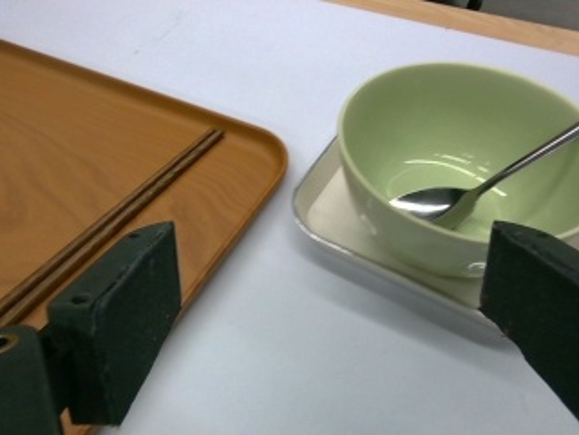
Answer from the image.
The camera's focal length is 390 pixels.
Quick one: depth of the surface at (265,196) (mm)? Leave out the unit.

228

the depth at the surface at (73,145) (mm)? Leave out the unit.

277

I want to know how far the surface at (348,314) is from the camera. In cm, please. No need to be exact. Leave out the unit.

20

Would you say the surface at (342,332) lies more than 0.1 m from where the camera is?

Yep.

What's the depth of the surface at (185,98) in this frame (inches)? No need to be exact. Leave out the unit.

12

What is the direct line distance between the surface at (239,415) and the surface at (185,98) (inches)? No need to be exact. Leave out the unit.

9

